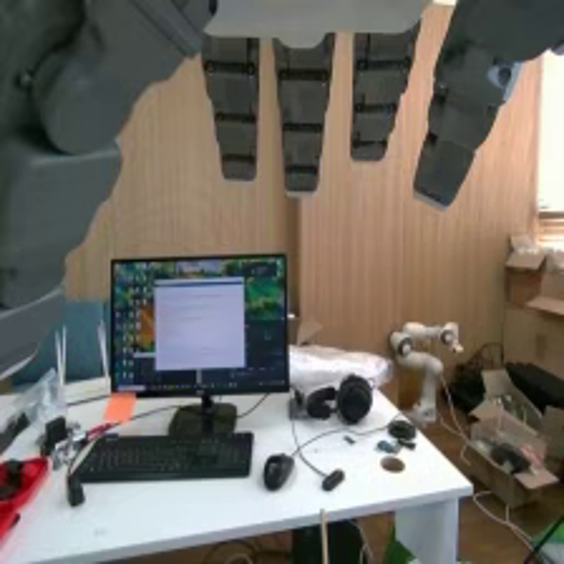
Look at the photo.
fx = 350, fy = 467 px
In this photo, does the spot at pixel [464, 396] lie less than 4 m from the point the shot was taken from?
[a] No
[b] Yes

b

For the spot at pixel [235, 195] and the spot at pixel [154, 426], how much farther from the camera is the first?
[a] 0.48 m
[b] 1.66 m
[c] 0.89 m
[d] 3.11 m

b

Is the spot at pixel [436, 258] more than 5 m from where the picture was taken?
[a] No
[b] Yes

a

How far into the scene is the spot at pixel [152, 235], counting from the camera?
[a] 1.62 m
[b] 2.60 m

b

Straight-line distance, the spot at pixel [235, 195] to the spot at pixel [464, 396]?
[a] 2.30 m
[b] 0.84 m
[c] 1.39 m
[d] 3.79 m

a

